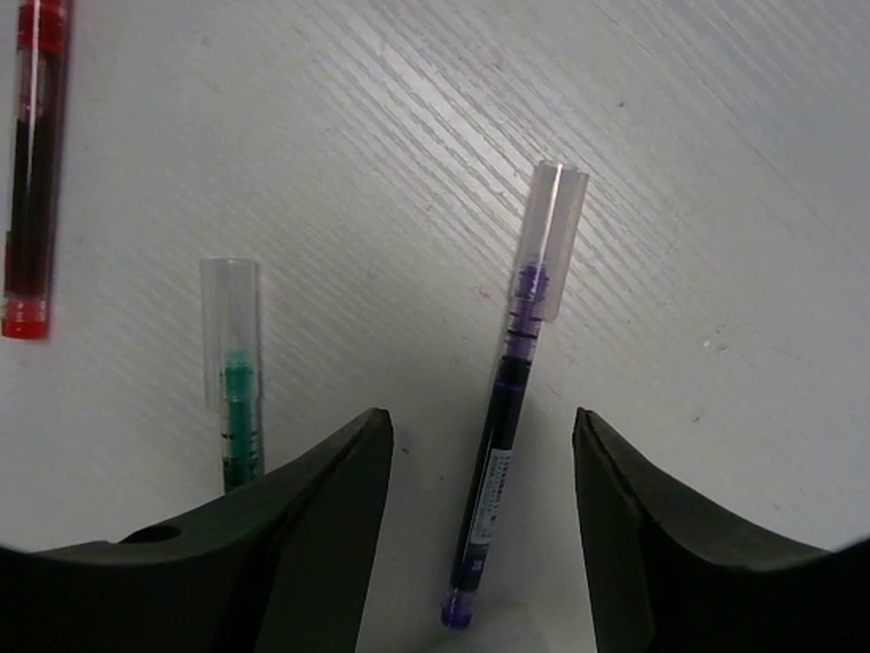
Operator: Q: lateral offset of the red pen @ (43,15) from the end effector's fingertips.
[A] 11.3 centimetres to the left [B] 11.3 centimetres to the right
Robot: A
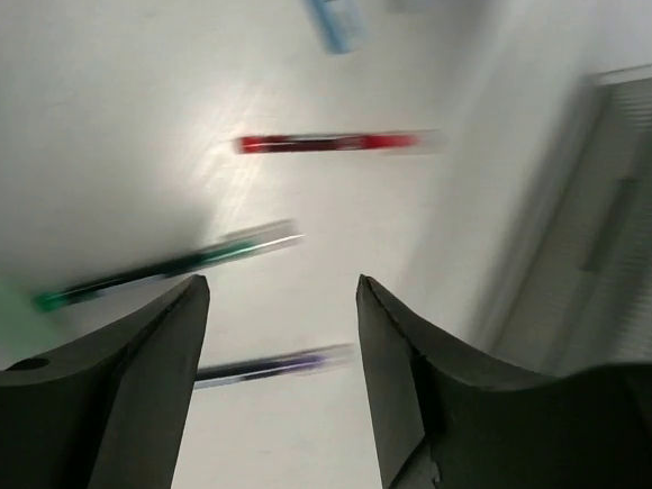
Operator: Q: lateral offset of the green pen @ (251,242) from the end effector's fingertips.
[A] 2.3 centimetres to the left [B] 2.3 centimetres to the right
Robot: A
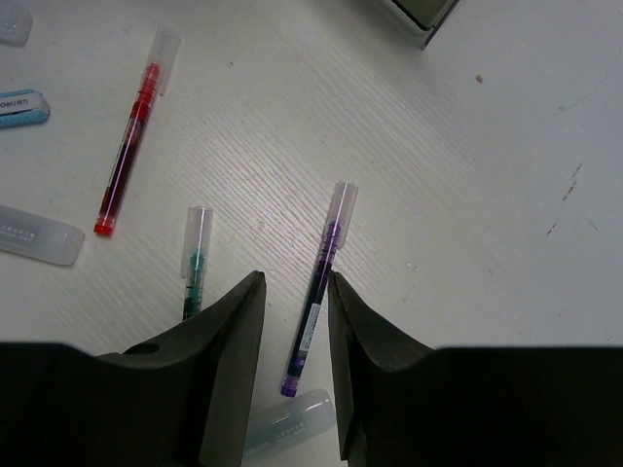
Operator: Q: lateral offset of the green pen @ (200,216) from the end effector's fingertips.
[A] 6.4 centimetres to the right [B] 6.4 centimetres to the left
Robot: B
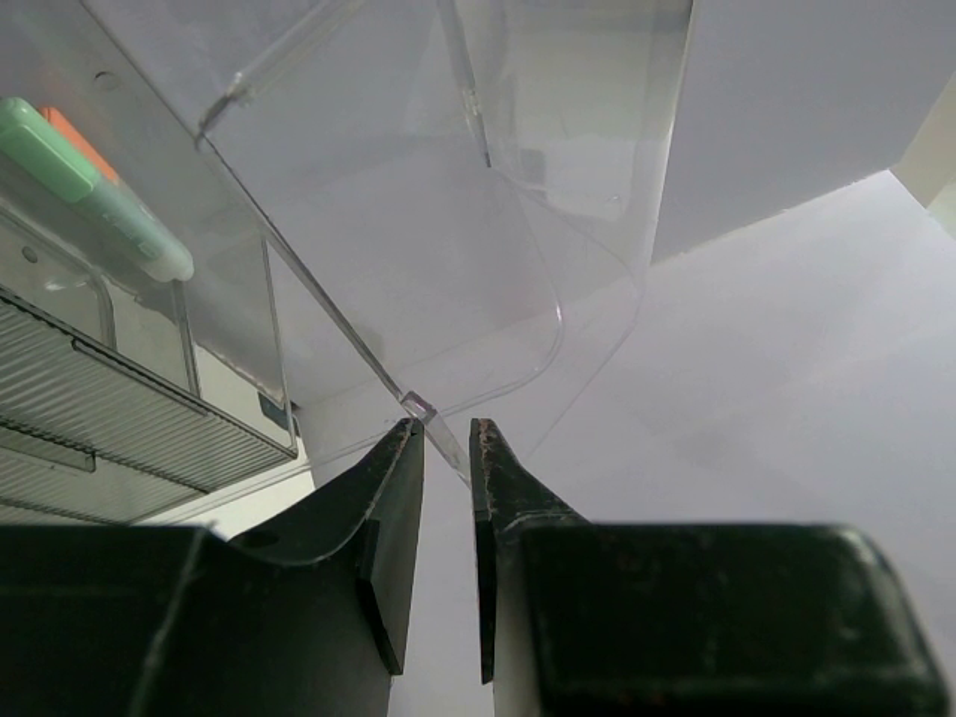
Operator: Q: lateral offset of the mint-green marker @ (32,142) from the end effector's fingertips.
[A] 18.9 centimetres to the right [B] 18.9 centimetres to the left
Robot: B
